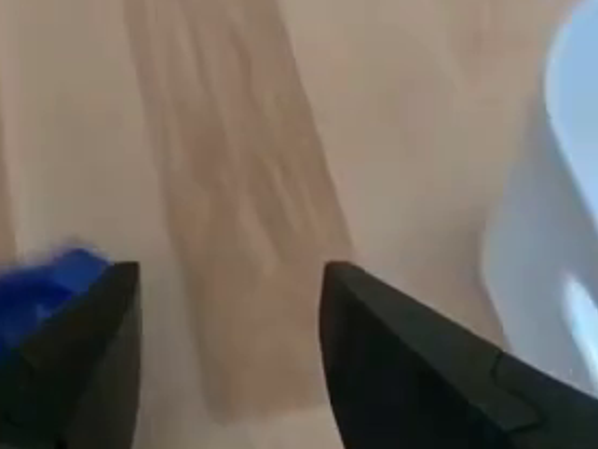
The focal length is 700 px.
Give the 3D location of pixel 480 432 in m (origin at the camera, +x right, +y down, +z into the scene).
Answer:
(0.015, 0.018, 0.067)

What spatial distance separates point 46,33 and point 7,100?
25 millimetres

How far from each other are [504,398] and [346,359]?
0.027 m

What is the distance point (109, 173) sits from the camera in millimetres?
195

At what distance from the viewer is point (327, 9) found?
0.210 m

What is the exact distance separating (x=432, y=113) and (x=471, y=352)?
13.0cm

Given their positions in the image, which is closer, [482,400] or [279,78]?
[482,400]

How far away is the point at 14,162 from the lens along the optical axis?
0.196 meters

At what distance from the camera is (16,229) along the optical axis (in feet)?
0.622

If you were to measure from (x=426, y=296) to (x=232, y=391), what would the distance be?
0.177 feet

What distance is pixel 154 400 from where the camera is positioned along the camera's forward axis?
0.177 metres

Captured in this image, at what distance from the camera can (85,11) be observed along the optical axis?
211 mm

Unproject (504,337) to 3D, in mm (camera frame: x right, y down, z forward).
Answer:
(48, 27, 183)

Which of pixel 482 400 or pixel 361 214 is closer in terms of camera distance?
pixel 482 400

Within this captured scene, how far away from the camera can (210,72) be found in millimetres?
204

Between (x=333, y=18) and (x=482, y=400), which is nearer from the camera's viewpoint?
(x=482, y=400)

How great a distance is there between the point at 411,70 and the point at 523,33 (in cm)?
3.3

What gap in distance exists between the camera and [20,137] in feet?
0.649

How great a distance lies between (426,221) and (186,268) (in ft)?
0.208

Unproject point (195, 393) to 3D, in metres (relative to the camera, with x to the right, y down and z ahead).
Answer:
(-0.026, 0.042, 0.178)

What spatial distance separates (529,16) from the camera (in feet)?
0.685
